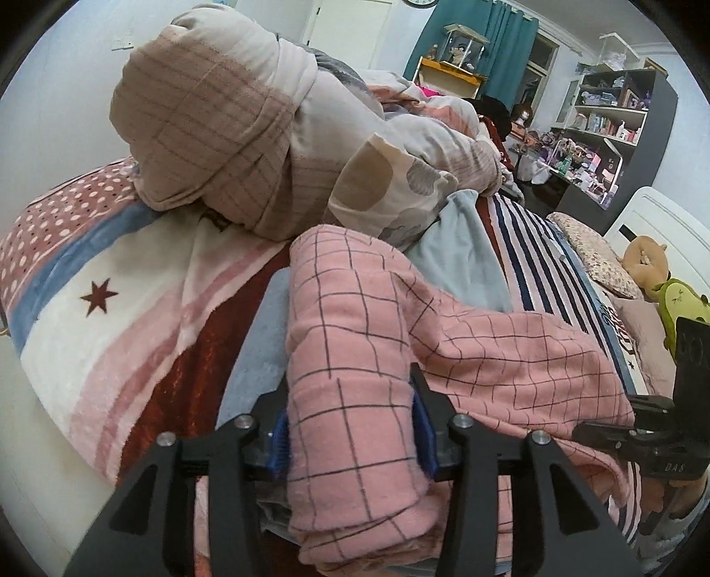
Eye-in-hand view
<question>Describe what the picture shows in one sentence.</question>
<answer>A gripper grasps a piece of pink fabric with dark grid lines above a bed with striped and patterned bedding, with plush toys, a cluttered desk, shelves and a teal curtain beyond.</answer>
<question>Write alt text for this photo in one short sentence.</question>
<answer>A black gripper holds pink checked fabric over a bed piled with bedding.</answer>
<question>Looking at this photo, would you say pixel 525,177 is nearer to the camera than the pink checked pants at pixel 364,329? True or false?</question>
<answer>false</answer>
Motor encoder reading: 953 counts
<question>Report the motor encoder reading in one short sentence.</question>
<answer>The motor encoder reads 953 counts.</answer>
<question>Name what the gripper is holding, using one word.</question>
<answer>Fabric</answer>
